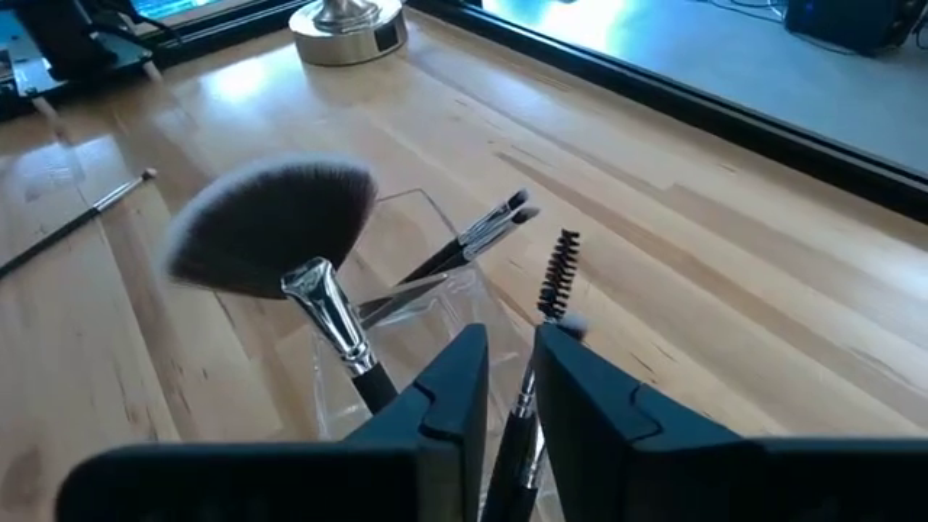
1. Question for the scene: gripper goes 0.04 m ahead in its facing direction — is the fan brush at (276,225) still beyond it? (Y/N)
Y
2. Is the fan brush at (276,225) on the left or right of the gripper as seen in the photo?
Looks like left.
